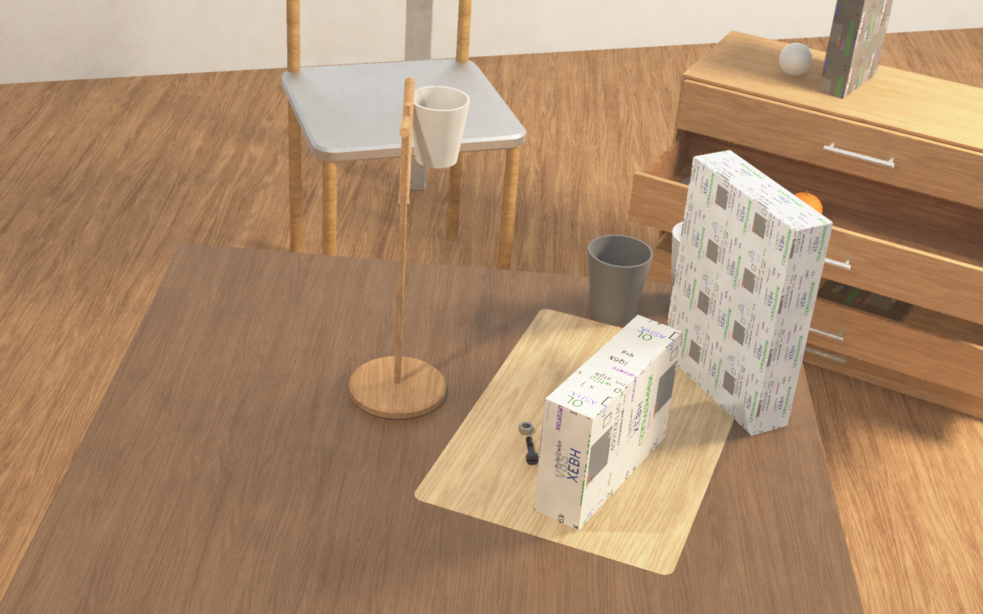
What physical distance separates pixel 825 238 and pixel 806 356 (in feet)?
4.652

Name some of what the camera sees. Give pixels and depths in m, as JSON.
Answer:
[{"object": "bolt", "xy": [531, 453], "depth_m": 1.601}, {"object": "box", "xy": [746, 288], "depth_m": 1.633}]

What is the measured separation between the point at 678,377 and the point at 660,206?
36.86 inches

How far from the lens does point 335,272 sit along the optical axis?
76.71 inches

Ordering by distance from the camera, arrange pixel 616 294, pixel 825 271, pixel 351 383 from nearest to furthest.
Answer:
pixel 351 383, pixel 616 294, pixel 825 271

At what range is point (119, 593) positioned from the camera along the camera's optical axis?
1.389 meters

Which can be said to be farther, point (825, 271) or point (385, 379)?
point (825, 271)

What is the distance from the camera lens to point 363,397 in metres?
1.676

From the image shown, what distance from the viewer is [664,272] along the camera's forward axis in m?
2.881

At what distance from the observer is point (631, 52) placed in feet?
14.532

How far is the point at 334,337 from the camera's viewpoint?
180.9cm

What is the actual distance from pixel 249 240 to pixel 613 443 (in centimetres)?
189.5

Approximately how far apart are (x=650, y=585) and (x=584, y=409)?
201 millimetres

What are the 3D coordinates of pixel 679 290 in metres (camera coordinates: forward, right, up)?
(1.763, 0.242, 0.021)

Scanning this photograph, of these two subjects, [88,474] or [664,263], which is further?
[664,263]

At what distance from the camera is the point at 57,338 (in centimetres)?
284.9

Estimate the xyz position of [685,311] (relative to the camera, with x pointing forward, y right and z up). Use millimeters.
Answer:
(1760, 250, -5)

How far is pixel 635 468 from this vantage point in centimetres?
161.2
